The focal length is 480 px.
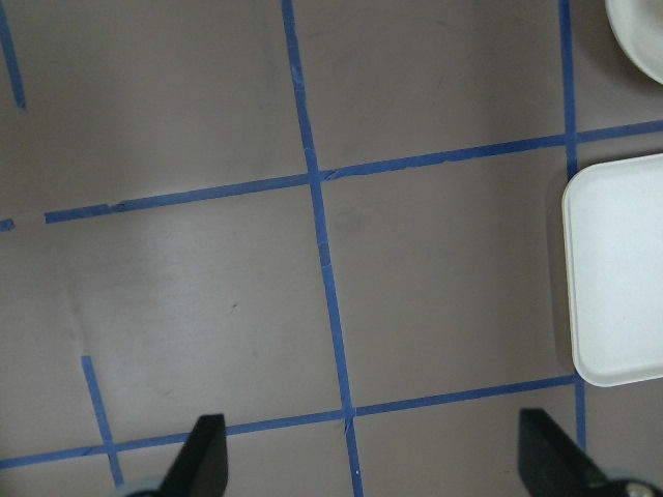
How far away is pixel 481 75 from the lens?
426mm

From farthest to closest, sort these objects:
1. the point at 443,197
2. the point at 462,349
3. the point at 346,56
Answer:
the point at 462,349
the point at 443,197
the point at 346,56

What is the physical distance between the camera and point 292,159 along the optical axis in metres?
0.437

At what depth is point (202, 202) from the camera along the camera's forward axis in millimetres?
442

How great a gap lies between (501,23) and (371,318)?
293 mm

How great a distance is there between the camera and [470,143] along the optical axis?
0.438 metres

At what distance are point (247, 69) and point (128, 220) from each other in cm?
17.5

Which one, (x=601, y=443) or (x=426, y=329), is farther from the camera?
(x=601, y=443)

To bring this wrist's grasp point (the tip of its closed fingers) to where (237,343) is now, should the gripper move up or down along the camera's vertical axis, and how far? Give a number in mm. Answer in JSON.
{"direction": "down", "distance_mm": 37}

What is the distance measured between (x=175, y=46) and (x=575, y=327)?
0.458 meters

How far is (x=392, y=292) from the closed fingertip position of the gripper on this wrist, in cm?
30.9

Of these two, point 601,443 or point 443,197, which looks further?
point 601,443

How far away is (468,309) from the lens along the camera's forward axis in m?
0.471

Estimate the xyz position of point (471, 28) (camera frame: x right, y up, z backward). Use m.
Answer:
(0.117, 0.190, -0.418)

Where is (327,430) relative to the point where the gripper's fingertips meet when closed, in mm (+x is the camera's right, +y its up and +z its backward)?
(-21, -131, -334)

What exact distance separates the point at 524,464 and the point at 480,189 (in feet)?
1.103

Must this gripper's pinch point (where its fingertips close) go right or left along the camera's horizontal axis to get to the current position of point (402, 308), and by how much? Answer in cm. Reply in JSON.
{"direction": "right", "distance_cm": 5.3}

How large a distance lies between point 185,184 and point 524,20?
33.5 centimetres

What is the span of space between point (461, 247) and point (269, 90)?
22.9cm

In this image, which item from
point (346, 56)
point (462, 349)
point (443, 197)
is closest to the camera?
point (346, 56)

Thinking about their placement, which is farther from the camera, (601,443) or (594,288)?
(601,443)

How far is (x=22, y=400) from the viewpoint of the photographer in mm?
477

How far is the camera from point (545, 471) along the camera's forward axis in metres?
0.126

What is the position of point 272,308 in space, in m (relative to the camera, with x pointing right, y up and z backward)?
(-0.063, -0.061, -0.465)

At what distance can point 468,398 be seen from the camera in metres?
0.491

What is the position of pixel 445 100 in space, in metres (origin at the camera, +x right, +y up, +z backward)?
(0.097, 0.130, -0.430)

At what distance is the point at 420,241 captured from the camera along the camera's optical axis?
1.496 ft
